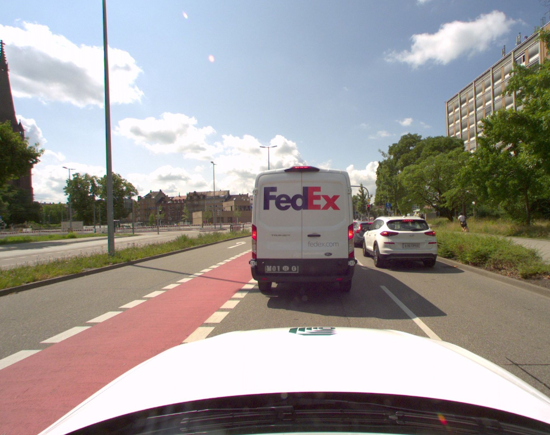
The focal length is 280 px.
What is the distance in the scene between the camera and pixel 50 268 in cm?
899

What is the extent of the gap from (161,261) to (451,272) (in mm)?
10138

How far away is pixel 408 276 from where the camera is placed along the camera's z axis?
23.6 feet

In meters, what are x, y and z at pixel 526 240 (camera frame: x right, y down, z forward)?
(12.62, 1.11, 12.76)

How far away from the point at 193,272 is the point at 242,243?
33.5ft

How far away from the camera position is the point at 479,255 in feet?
26.2

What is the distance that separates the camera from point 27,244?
23577 mm

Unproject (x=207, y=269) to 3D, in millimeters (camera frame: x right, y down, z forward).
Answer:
(-2058, 1623, 9249)

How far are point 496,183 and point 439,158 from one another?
563 inches

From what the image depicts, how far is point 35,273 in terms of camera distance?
793 cm

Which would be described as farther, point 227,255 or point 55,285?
point 227,255

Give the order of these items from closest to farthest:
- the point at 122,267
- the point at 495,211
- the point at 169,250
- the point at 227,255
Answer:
1. the point at 122,267
2. the point at 227,255
3. the point at 169,250
4. the point at 495,211

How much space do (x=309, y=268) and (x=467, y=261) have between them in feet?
20.8

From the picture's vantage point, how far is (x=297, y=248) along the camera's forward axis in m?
5.22

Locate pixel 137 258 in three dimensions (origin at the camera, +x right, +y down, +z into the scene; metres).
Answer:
(-5.09, 1.53, 11.42)

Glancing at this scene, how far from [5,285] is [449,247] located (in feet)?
38.9

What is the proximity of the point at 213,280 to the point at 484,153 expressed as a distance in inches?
690

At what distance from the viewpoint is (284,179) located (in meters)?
5.43

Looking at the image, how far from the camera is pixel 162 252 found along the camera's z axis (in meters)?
13.1

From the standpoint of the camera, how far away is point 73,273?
855 cm

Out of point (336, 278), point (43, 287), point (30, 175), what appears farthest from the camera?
point (30, 175)

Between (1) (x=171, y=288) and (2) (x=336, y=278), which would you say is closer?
(2) (x=336, y=278)

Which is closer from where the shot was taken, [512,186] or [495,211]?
[512,186]
